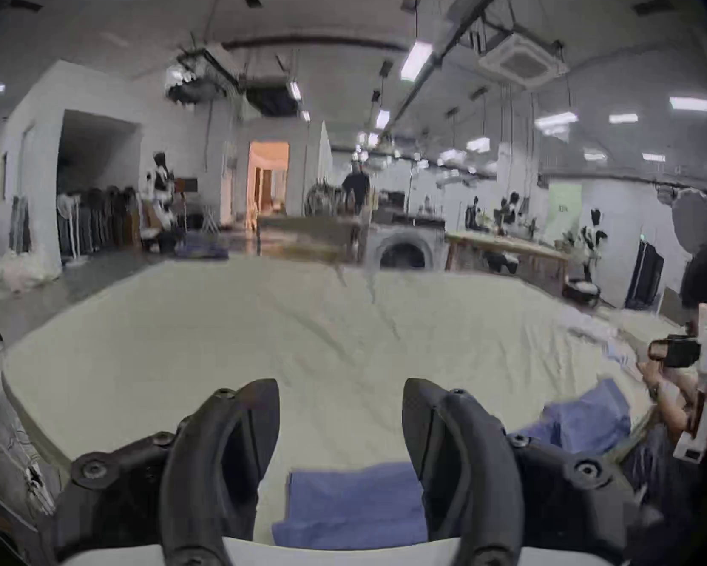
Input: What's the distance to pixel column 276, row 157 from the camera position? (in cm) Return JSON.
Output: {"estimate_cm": 582.0}
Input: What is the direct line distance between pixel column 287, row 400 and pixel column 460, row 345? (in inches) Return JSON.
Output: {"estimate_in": 18.2}
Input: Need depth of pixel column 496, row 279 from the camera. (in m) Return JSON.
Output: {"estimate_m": 1.303}
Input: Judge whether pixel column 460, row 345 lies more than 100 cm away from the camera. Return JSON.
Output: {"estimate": false}
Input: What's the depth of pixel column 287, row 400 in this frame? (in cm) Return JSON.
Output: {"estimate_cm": 37.1}
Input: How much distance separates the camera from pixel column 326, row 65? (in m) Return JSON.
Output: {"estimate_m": 5.405}
